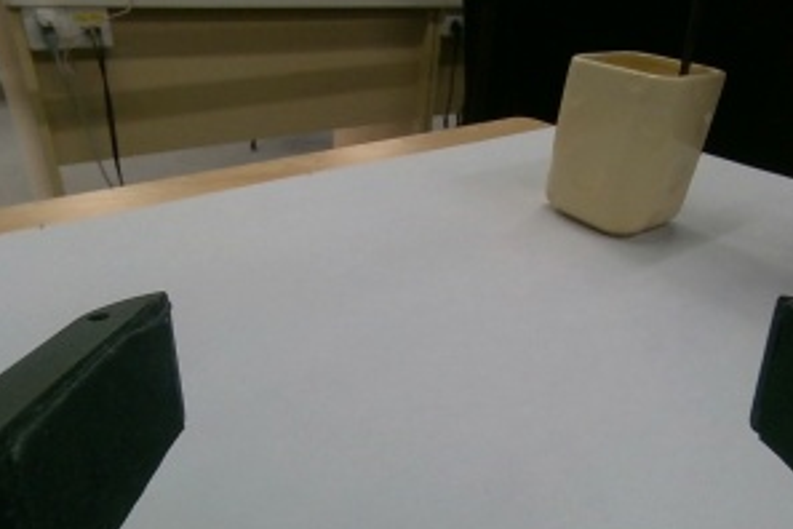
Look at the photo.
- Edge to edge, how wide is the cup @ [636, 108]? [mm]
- 98 mm.
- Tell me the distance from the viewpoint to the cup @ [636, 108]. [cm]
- 36.6 cm.
